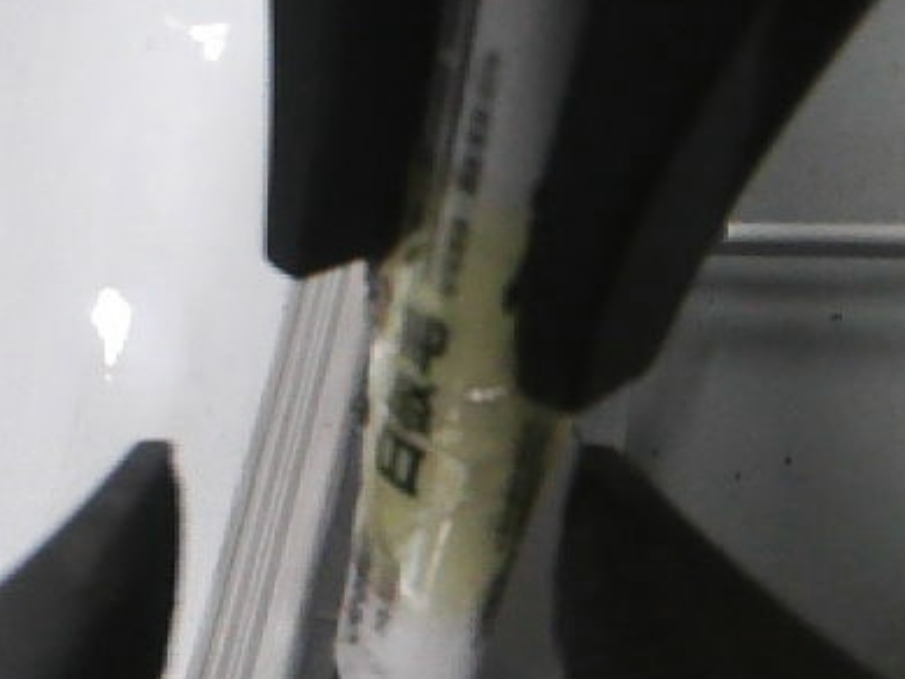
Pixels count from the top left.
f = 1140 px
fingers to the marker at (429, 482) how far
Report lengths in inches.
~0.7 in
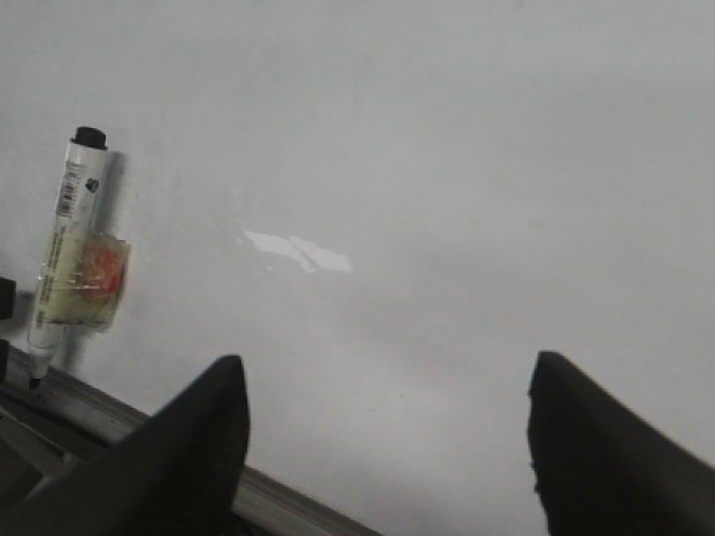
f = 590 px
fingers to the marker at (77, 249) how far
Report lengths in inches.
~9.0 in
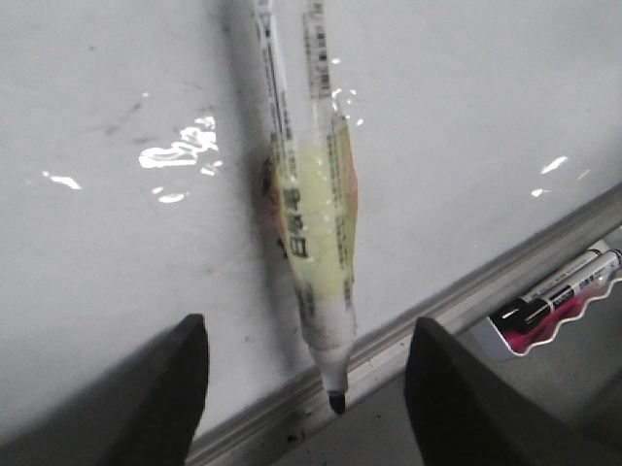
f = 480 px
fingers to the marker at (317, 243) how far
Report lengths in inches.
~1.0 in
